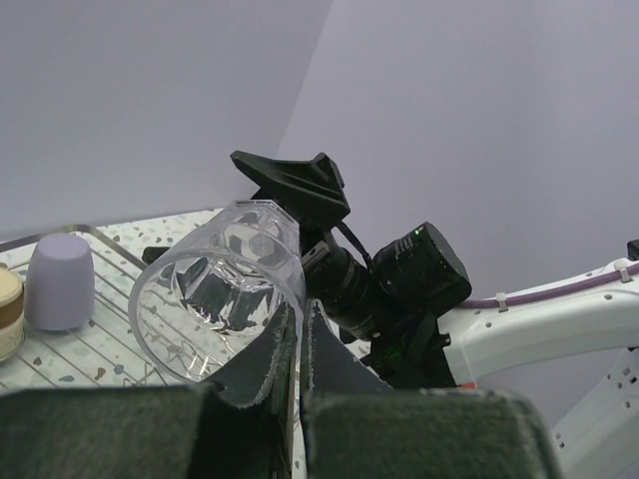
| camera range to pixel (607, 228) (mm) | 612 |
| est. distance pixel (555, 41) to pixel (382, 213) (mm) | 420 |
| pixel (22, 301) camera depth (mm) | 428 |
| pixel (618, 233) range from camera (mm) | 605 |
